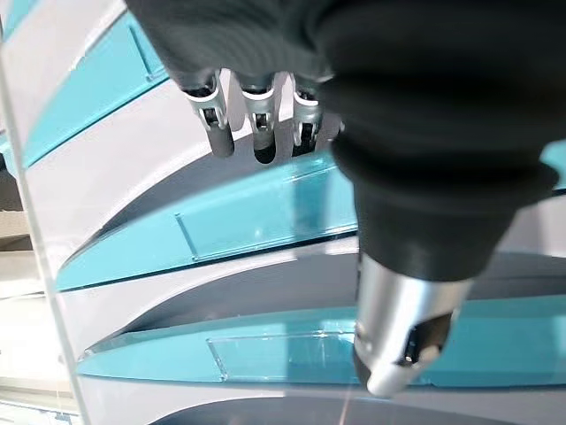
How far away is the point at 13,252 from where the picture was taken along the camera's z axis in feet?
2.892
